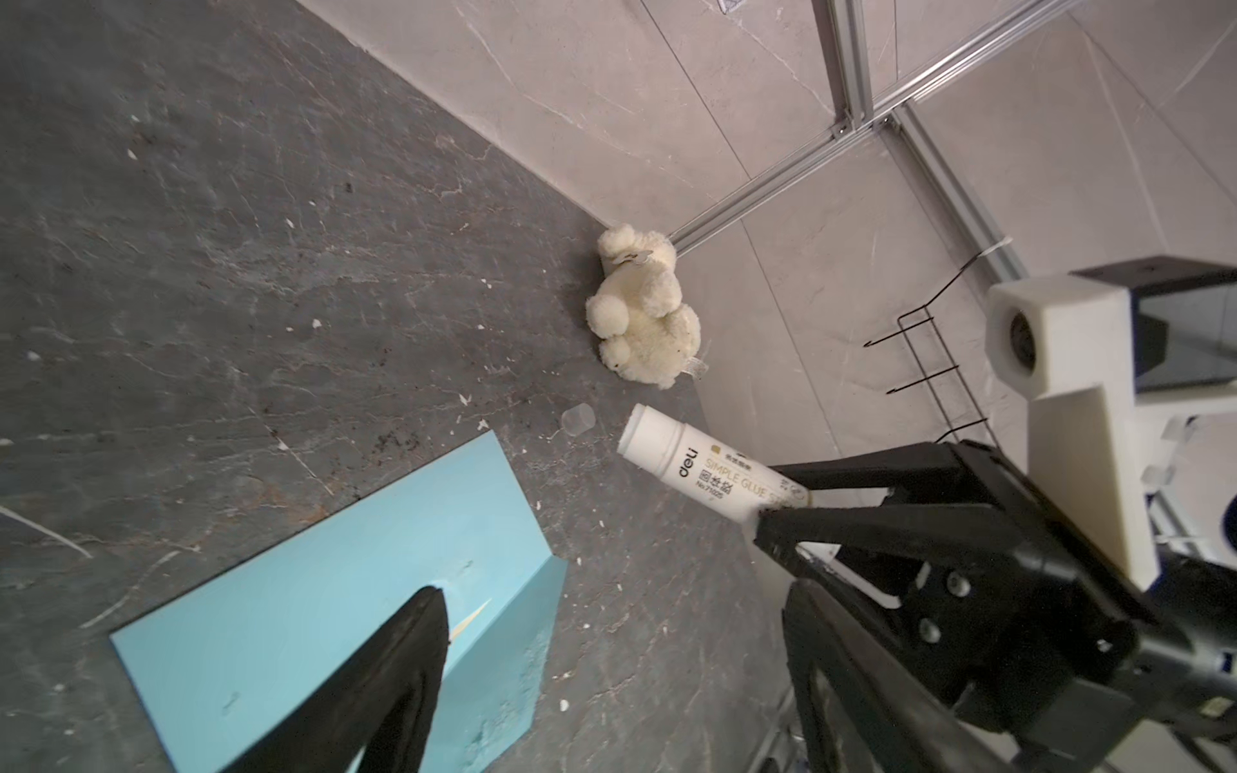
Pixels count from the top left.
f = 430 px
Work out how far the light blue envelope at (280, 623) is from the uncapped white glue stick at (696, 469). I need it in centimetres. About 21 centimetres.
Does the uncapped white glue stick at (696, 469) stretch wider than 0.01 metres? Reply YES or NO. YES.
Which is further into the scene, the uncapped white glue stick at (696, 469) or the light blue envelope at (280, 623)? The light blue envelope.
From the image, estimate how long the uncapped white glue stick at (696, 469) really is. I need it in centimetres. About 6 centimetres.
